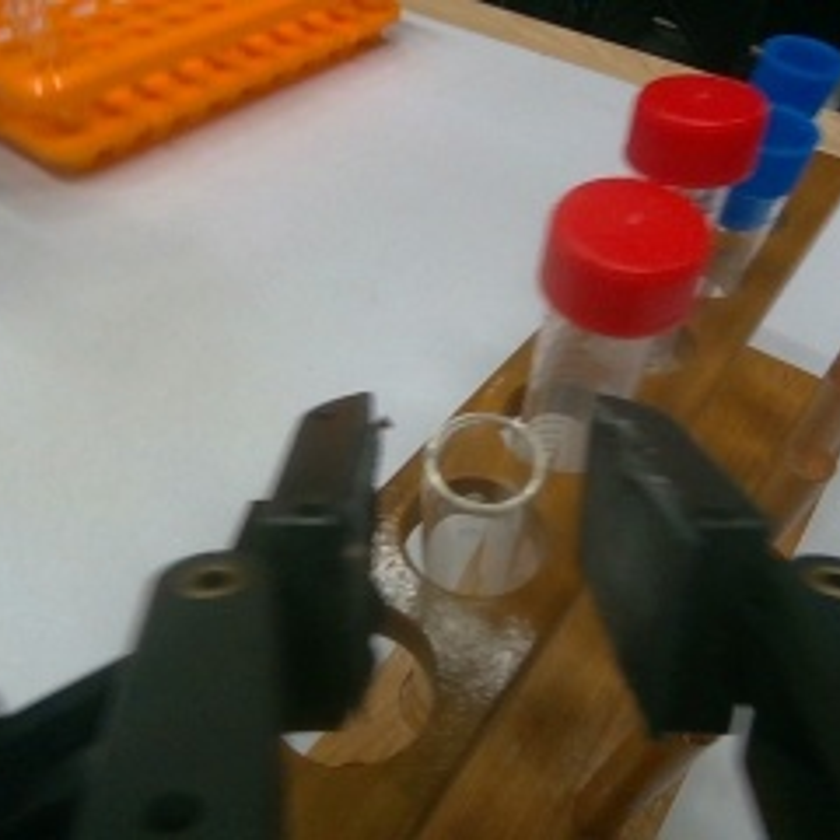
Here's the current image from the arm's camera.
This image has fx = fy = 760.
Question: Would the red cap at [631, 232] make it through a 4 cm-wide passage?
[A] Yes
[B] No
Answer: [A] Yes

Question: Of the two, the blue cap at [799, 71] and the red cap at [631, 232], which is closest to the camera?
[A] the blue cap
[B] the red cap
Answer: [B] the red cap

